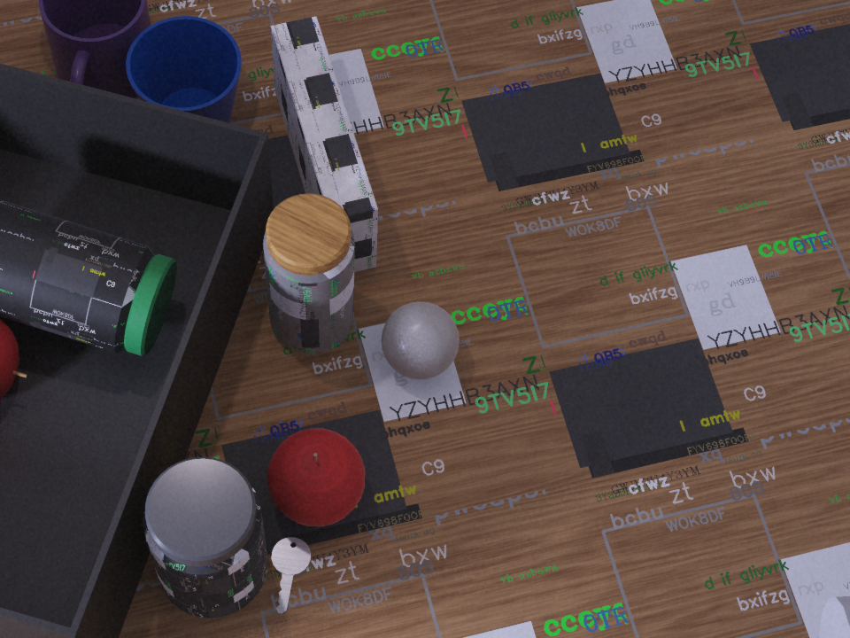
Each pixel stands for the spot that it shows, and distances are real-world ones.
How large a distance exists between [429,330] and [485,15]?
12.90 inches

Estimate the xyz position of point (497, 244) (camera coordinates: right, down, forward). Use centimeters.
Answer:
(5.6, -5.8, 131.5)

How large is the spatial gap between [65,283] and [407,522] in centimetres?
29.1

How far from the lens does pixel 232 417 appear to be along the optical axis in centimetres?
124.1

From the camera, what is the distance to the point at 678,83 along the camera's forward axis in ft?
4.56

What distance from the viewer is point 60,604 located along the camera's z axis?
1170mm

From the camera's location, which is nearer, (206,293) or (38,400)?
(206,293)

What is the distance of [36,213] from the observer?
3.970ft

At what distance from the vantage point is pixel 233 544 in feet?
3.52

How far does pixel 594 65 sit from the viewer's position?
1394 millimetres

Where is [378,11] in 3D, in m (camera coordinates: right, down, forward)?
(-0.038, -0.253, 1.410)

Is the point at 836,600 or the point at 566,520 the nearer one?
the point at 836,600

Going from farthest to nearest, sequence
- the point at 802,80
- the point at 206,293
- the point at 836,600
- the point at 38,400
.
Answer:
the point at 802,80 → the point at 38,400 → the point at 206,293 → the point at 836,600

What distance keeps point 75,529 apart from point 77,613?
0.15 m

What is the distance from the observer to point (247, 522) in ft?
3.54

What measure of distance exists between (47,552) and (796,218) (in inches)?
24.45

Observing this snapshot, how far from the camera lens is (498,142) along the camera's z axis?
4.453ft
